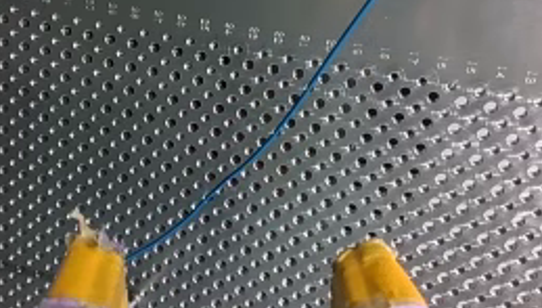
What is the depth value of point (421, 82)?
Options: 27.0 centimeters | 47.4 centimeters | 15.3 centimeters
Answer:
47.4 centimeters
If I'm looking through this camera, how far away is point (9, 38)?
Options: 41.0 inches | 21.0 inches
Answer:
21.0 inches
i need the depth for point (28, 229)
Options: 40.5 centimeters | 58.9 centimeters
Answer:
58.9 centimeters
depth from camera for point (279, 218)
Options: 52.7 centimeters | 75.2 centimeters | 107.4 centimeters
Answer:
52.7 centimeters
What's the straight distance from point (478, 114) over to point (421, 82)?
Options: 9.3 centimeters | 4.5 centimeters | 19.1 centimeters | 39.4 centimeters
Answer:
4.5 centimeters
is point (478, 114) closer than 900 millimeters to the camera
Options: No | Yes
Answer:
Yes
